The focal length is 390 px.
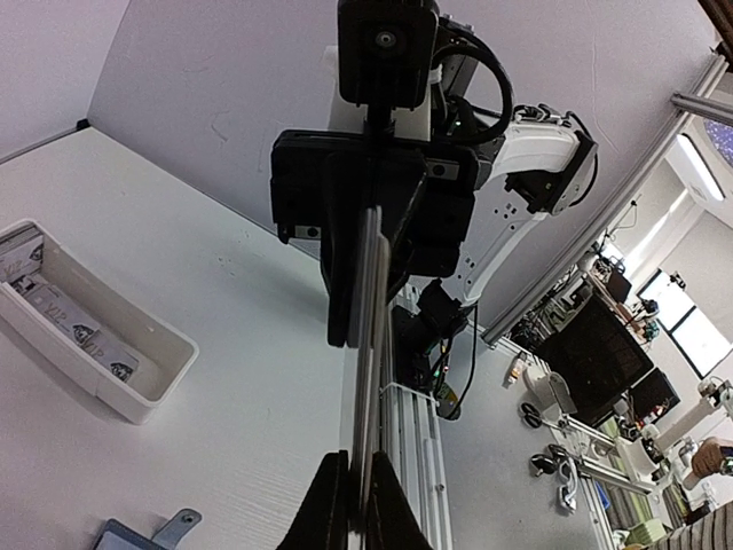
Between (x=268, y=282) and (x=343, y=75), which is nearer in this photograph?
(x=343, y=75)

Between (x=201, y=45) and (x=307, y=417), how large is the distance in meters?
0.655

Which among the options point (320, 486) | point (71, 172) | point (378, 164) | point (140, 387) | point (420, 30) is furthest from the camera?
point (71, 172)

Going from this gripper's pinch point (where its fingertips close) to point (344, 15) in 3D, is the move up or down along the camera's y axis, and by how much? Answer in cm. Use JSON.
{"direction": "up", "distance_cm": 13.9}

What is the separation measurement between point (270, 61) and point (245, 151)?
7.11 inches

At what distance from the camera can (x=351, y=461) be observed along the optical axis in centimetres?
8.3

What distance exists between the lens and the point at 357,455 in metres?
0.081

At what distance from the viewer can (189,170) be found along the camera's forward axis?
72.9 centimetres

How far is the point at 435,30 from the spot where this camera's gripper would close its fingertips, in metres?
0.140

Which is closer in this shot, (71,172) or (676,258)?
(71,172)

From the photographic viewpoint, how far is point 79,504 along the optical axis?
0.235m

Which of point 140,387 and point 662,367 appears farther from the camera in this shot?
point 662,367

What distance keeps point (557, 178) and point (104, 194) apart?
66.5 centimetres

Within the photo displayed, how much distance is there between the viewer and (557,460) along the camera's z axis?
2.115 ft

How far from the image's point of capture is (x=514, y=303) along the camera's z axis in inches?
33.87

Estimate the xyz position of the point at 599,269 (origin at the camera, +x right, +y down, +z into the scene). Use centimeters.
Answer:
(213.5, 0.9, 297.8)

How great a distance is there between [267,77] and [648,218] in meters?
5.079

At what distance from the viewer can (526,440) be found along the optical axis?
2.213 feet

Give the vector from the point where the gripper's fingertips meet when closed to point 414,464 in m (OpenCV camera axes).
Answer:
(0.079, 0.213, 0.390)

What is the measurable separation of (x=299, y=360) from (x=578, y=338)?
5.647 ft

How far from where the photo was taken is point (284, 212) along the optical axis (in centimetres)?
19.9

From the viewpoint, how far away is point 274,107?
664 mm

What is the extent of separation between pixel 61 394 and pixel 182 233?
0.346 meters

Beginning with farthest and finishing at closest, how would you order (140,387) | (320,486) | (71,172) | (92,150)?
(92,150)
(71,172)
(140,387)
(320,486)

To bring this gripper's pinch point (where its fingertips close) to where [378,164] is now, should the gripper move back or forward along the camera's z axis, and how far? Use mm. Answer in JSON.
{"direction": "forward", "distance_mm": 70}

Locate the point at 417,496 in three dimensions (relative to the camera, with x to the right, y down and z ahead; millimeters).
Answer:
(79, 294, 443)

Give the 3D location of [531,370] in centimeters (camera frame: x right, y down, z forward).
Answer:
(45.0, 26.0, 91.0)
